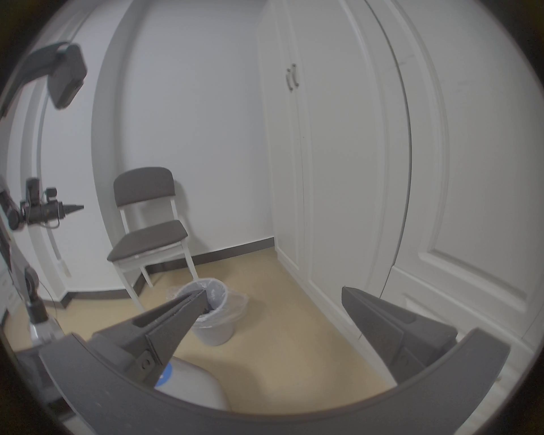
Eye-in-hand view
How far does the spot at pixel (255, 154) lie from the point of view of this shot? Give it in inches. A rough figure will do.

42

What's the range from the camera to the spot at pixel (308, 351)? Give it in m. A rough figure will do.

0.46

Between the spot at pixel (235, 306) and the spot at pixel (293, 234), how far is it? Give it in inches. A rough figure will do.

17

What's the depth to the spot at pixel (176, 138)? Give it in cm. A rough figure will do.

82

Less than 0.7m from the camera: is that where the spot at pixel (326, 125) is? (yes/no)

Yes.

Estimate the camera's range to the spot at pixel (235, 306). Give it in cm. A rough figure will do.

50

